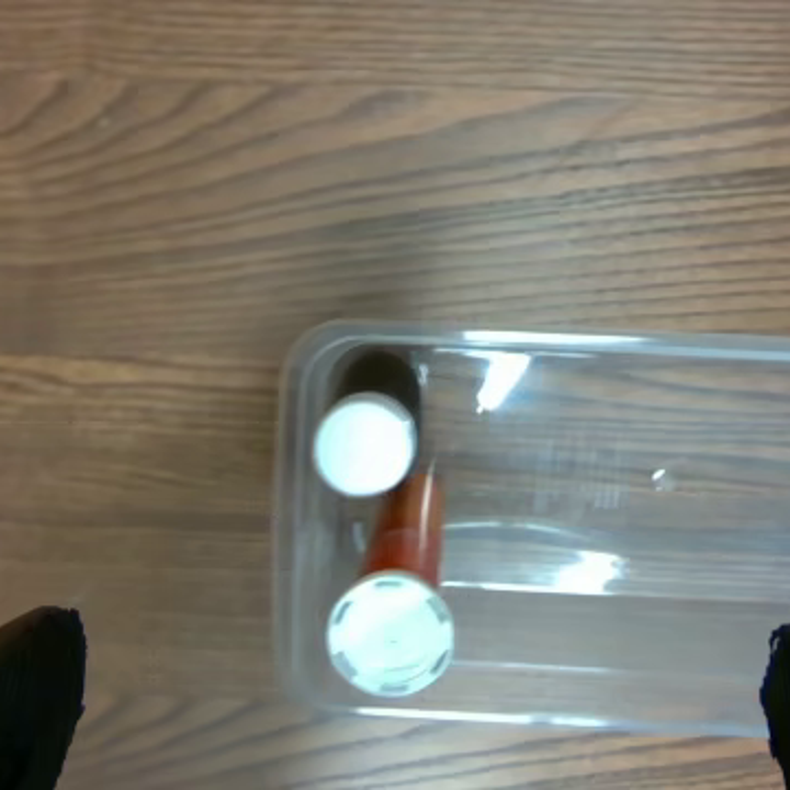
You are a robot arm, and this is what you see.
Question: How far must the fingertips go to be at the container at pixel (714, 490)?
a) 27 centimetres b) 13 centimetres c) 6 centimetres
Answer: a

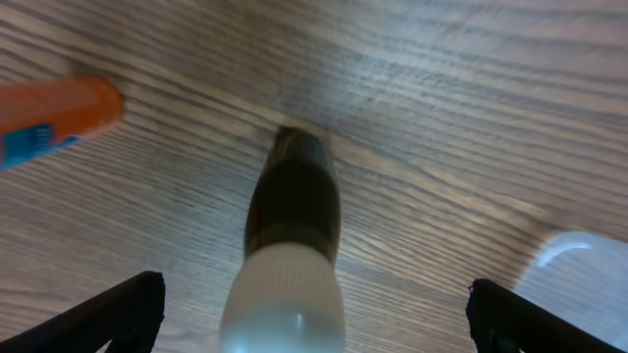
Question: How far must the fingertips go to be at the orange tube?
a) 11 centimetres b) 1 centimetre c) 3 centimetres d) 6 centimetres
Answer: a

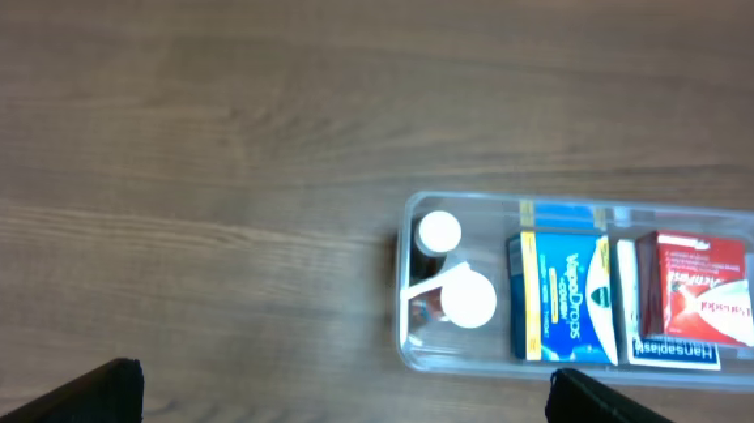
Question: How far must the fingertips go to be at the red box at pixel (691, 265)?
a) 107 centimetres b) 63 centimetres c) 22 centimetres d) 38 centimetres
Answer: d

